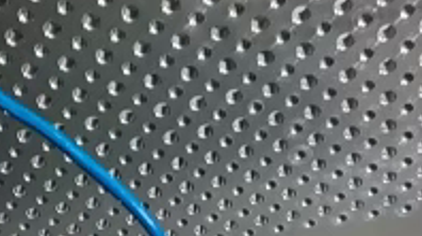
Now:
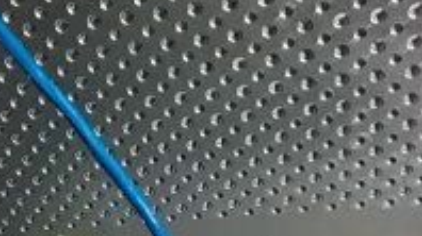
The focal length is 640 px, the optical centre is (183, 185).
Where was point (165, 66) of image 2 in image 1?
[104, 83]
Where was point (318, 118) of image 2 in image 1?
[286, 127]
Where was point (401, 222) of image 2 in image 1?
[386, 232]
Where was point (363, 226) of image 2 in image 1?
out of view
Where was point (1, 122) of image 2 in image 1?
out of view
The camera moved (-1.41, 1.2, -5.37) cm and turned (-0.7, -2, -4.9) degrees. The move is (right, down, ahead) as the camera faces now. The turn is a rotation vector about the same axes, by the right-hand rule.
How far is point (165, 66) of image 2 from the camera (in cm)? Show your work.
Match in image 1: (104, 83)
Lens distortion: small
With the camera's turn undone = (104, 83) rotated by (0.7, 2, 4.9) degrees = (136, 70)
Disparity in x = 136 - 165 = -29 px
Pixels from centre = 136 - 183 = -47 px
Depth = (focal length × move right - pixels from centre × move ahead) / disparity = (640 × (-1.41) - (-47) × (-5.37)) / (-29) = (-902.4 - 252.39) / (-29) = -1154.79 / (-29) = 39.8 cm
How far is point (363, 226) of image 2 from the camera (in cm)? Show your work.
Match in image 1: out of view, so can't triangulate
Estimated depth ≈ 47.9 cm
